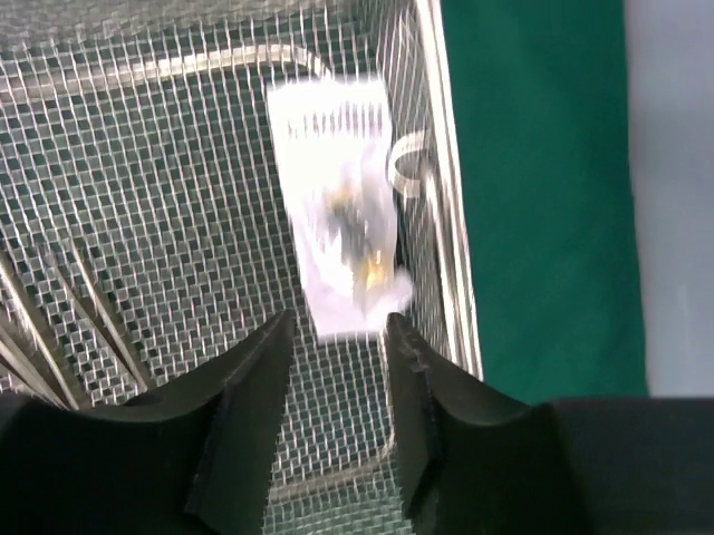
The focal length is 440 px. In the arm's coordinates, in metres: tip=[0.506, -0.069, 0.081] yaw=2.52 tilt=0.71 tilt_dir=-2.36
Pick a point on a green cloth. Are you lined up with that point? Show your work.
Green cloth: at (539, 78)
Going straight down, the gripper lands at: (328, 289)
Gap right in the picture ≈ 0.101 m
Gap up in the picture ≈ 0.097 m
Picture right, in the arm's axes = (cos(yaw), sin(yaw)) = (cos(2.52), sin(2.52)) = (-0.813, 0.582)
Picture up, in the arm's axes = (-sin(yaw), cos(yaw)) = (-0.582, -0.813)
Move = gap right × picture right + gap up × picture up = 0.101 × (-0.813, 0.582) + 0.097 × (-0.582, -0.813) = (-0.139, -0.020) m
New position = tip + move = (0.506, -0.069) + (-0.139, -0.020) = (0.367, -0.089) m
Length of the move = √((-0.139)² + (-0.020)²) = 0.140 m
Lined up (within 0.02 m)? 0.140 ≥ 0.02, so no
